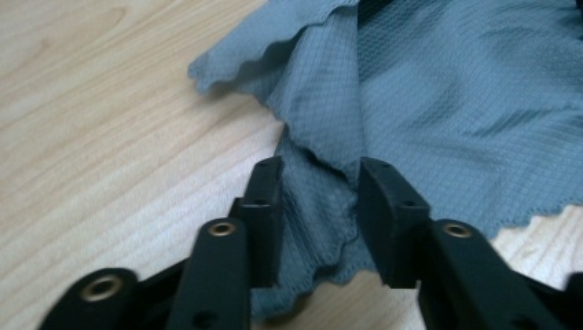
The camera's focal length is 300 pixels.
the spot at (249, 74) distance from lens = 12.3cm
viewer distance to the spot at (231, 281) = 5.5cm
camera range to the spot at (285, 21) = 10.5cm
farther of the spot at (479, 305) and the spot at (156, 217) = The spot at (156, 217)
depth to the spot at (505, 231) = 10.6cm
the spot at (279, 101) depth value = 10.0cm
